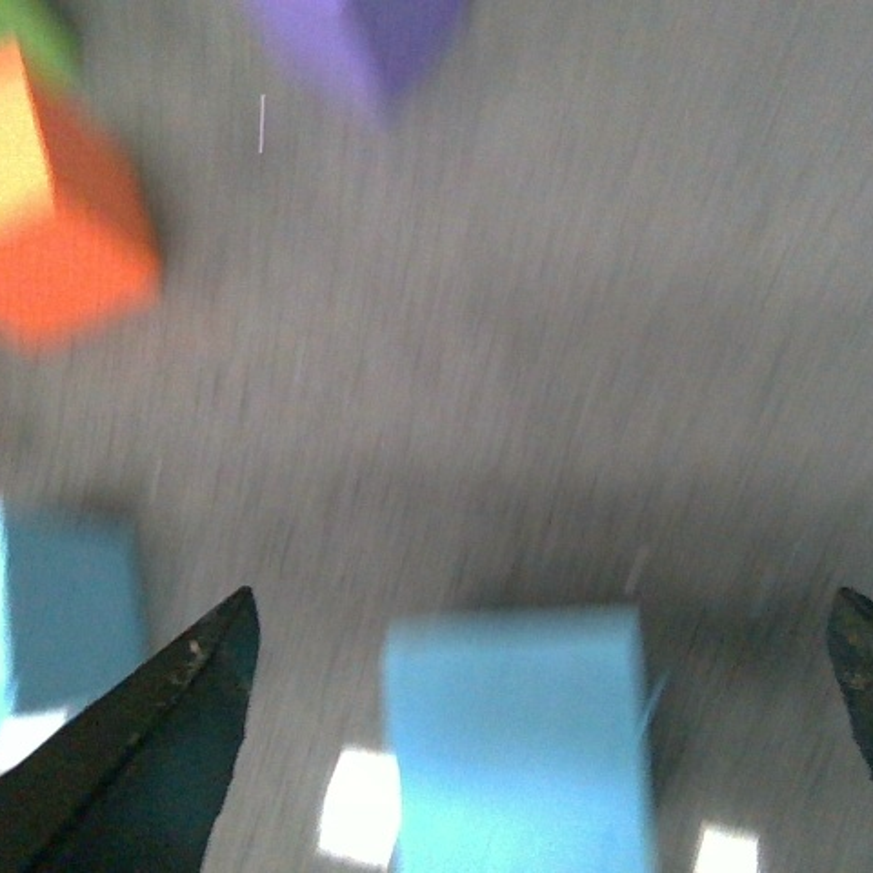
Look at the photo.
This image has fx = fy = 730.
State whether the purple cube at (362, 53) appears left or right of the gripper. Left.
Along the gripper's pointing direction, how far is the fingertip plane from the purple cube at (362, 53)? 18.9 cm.
